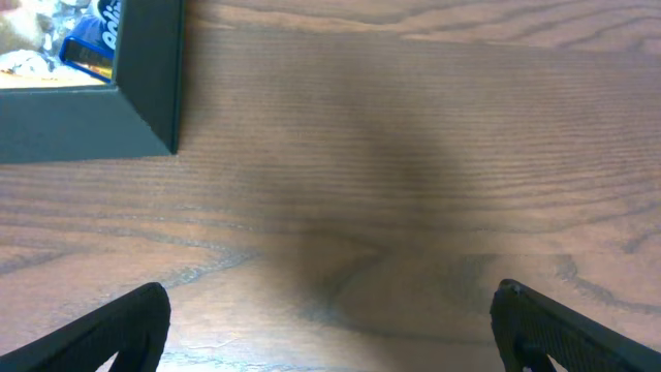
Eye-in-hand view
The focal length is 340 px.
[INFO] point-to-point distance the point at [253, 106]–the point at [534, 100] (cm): 22.5
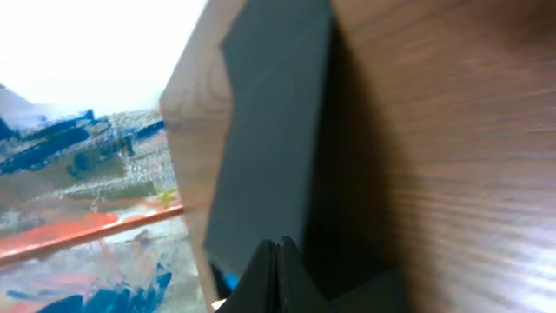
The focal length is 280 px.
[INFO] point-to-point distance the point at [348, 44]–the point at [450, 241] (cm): 12.5
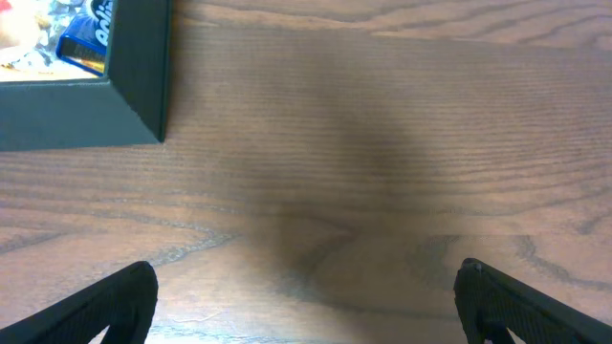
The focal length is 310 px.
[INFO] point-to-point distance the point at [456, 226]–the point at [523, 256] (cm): 5.3
